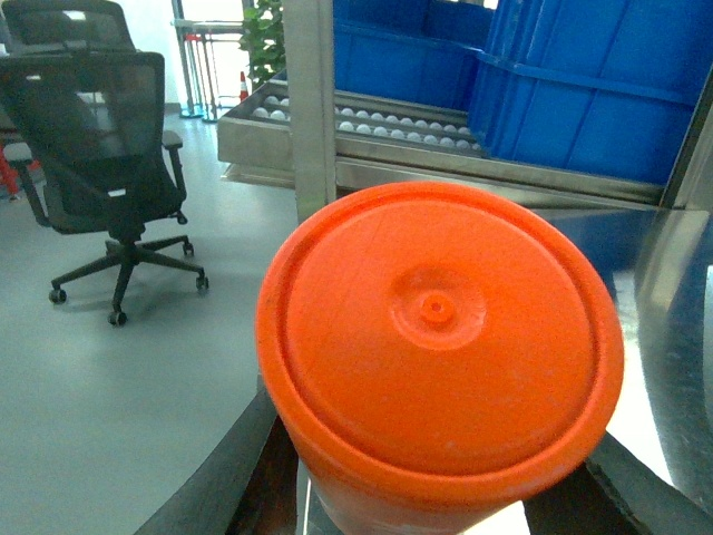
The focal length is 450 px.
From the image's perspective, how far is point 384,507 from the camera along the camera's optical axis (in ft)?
0.21

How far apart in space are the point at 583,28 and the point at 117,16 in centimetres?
143.5

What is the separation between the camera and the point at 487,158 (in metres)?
0.76

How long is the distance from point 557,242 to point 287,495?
6.3cm

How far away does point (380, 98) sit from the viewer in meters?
1.14

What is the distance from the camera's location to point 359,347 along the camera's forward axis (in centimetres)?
6.1

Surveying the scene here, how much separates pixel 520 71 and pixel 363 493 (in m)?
0.79

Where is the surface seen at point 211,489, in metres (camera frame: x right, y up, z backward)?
(-0.022, -0.031, -0.063)

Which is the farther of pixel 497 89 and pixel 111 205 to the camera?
pixel 111 205

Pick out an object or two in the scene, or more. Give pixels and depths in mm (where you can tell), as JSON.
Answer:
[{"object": "orange capacitor", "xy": [440, 357], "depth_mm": 61}, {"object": "black office chair", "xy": [106, 167]}]

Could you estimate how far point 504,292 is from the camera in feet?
0.20

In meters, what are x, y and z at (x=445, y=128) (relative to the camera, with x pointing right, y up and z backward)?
(0.194, 0.362, -1.096)

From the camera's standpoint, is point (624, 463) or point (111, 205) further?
point (111, 205)

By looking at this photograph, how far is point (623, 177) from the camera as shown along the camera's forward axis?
79.4 cm

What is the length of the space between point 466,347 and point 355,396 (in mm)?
16

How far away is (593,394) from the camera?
6.0cm

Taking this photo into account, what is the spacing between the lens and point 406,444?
0.06m

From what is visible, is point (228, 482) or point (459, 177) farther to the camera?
point (459, 177)
